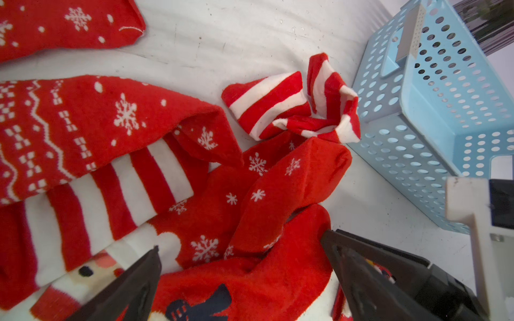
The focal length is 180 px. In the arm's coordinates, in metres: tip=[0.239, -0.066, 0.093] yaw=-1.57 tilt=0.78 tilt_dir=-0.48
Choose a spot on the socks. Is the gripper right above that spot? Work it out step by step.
Socks: pixel (216, 200)
Where the gripper would land: (222, 236)
Error right in the image ≈ -0.004 m
Error up in the image ≈ 0.027 m
Image right, in the arm's axes = (cos(yaw), sin(yaw)) = (cos(-1.57), sin(-1.57)) = (0.001, -1.000)
Image up, in the arm's axes = (-sin(yaw), cos(yaw)) = (1.000, 0.001)
Move = error right * image right + error up * image up = -0.004 * (0.001, -1.000) + 0.027 * (1.000, 0.001) = (0.027, 0.004) m
New position = tip + move = (0.239, -0.066) + (0.027, 0.004) = (0.266, -0.062) m
Distance to move = sqrt(0.027^2 + 0.004^2) = 0.027 m
Lined up (within 0.02 m)? 0.027 >= 0.02, so no
